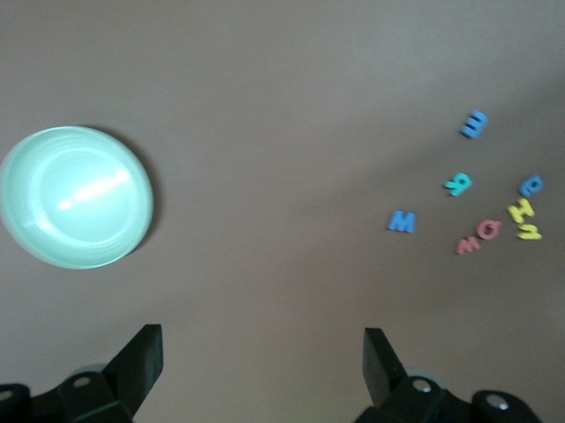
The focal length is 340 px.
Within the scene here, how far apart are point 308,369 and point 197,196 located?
34.6 cm

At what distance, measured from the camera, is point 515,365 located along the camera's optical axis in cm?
61.5

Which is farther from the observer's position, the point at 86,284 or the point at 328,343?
the point at 328,343

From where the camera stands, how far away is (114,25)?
1.499ft

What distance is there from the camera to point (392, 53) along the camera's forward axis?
1.619 ft

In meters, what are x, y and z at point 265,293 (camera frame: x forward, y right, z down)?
(0.548, -0.032, 0.125)

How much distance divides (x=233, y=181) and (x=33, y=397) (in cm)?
41.8

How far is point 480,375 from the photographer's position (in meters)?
0.613

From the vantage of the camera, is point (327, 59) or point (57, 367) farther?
point (57, 367)

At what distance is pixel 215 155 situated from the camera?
500 mm

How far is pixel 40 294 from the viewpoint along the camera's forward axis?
519 millimetres

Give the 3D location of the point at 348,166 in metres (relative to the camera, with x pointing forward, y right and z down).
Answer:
(0.520, 0.096, -0.073)

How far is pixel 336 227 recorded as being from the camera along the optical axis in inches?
21.14

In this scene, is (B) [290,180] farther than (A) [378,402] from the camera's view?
Yes

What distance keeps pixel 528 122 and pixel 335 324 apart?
0.445 metres

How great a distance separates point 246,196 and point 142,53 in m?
0.244

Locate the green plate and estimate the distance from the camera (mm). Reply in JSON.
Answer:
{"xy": [75, 195], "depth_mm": 492}

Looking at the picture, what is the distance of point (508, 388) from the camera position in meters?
0.624
